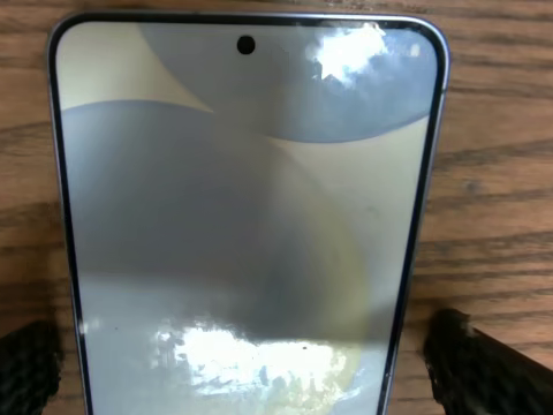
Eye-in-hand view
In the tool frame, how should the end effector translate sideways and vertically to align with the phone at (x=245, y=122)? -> Right: 0.1 inches; up: 2.1 inches
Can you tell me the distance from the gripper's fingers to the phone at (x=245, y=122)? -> About 2.2 inches
